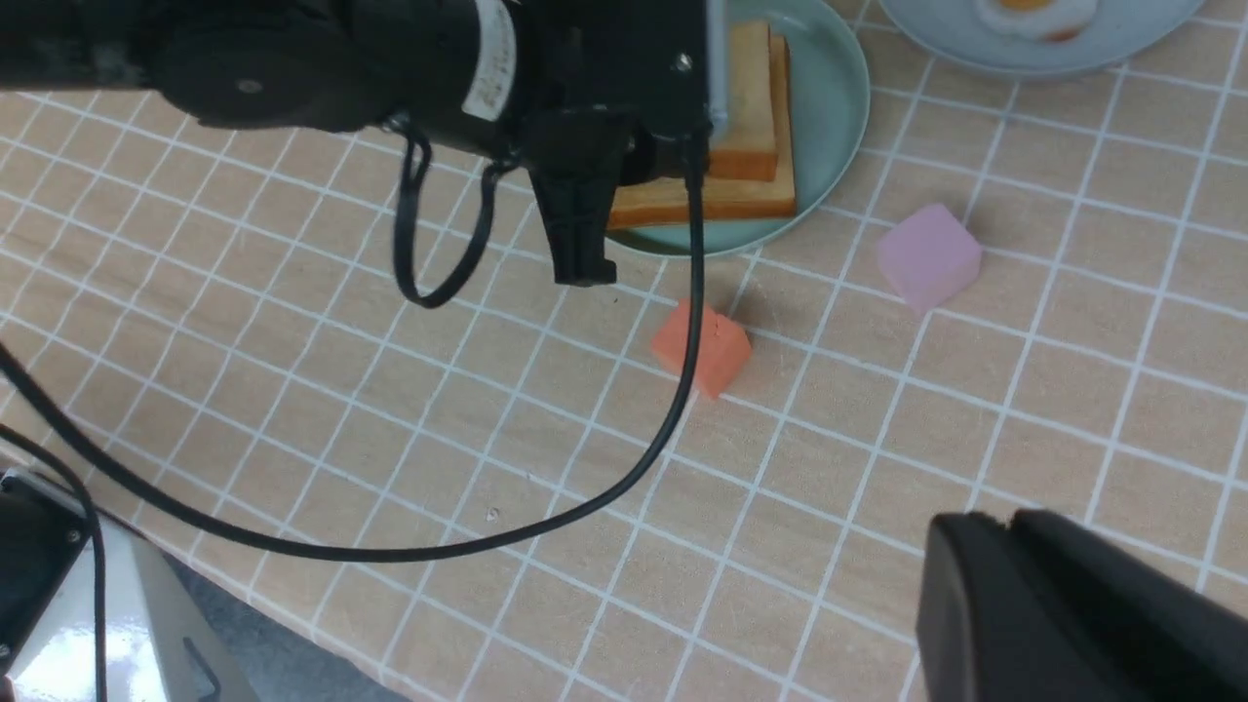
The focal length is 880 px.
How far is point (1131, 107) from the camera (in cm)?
46.0
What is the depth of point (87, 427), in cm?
56.8
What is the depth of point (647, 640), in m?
0.43
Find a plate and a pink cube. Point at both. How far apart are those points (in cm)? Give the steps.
Plate: at (830, 84), depth ~ 50.4 cm
Pink cube: at (929, 252), depth ~ 42.5 cm
Offset across the image ~ 11.0 cm
Depth offset = 50.4 - 42.5 = 7.9 cm
Distance = sqrt(offset across the image**2 + depth offset**2) = sqrt(11.0**2 + 7.9**2) = 13.5 cm
